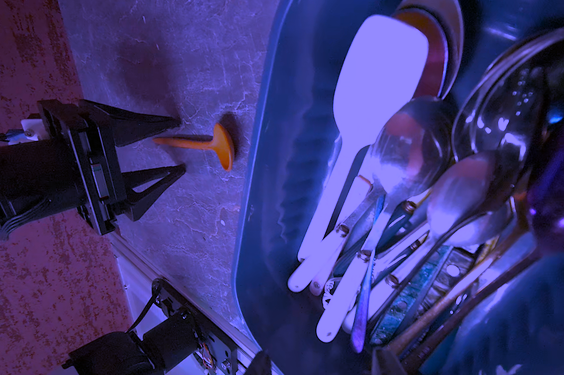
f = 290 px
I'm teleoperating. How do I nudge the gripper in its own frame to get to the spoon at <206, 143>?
Left: 0.117 m, up: 0.014 m and forward: 0.216 m
